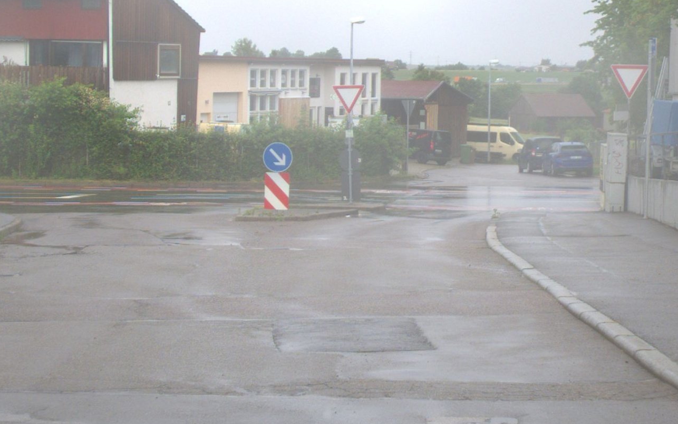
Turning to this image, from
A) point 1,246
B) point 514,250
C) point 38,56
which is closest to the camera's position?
point 514,250

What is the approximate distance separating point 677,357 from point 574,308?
14.9 feet

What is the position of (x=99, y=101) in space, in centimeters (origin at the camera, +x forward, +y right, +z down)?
(6543, -864, -396)

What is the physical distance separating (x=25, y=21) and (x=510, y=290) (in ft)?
196

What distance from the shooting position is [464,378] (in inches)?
486

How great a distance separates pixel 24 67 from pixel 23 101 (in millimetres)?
8117

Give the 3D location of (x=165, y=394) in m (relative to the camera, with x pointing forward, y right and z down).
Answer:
(11.40, -1.09, 1.14)

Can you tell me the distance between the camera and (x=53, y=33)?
76003mm

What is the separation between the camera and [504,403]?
11.2m

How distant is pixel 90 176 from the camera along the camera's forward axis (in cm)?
6521

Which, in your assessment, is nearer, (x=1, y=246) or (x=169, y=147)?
(x=1, y=246)

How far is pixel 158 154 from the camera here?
214 ft

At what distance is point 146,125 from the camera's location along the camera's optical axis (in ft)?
214

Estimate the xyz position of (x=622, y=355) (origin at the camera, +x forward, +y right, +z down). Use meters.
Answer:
(13.24, 2.08, 1.04)

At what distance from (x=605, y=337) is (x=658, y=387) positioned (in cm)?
286

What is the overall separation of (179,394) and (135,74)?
207ft

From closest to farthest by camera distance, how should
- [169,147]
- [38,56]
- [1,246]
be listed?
1. [1,246]
2. [169,147]
3. [38,56]

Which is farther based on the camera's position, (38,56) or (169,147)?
(38,56)

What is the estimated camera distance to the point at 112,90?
216 ft

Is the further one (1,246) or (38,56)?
(38,56)

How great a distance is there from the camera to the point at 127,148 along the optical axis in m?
65.2

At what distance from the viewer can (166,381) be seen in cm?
1186

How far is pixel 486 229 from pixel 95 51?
150 feet
